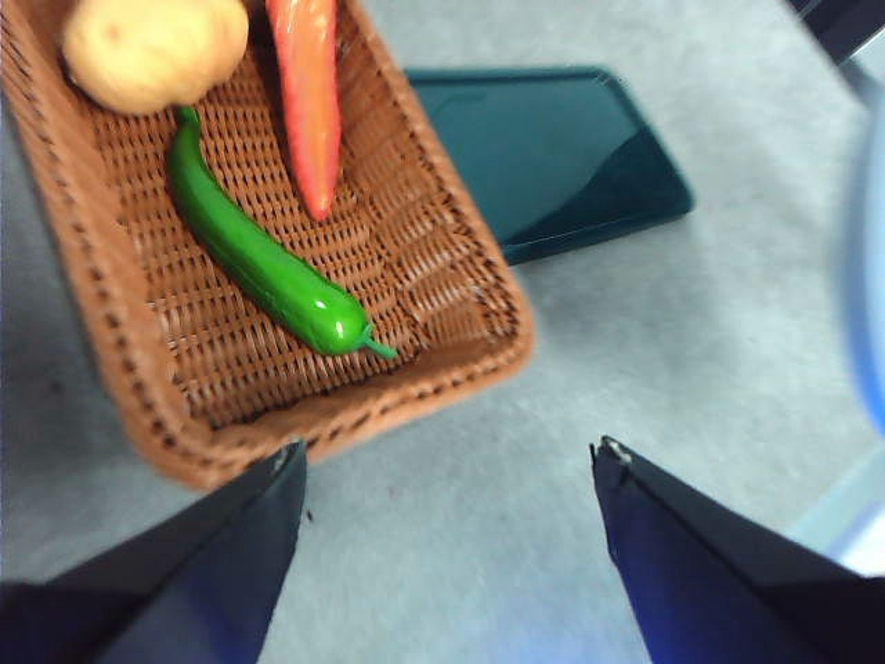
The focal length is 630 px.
- fingertips to the potato located at x=154, y=47 (mm; count left and up and forward as positive): +140, +94, +209
- fingertips to the carrot located at x=311, y=97 (mm; positive means left and up and forward): +77, +72, +251
- fingertips to the green pepper located at x=264, y=264 (mm): 195
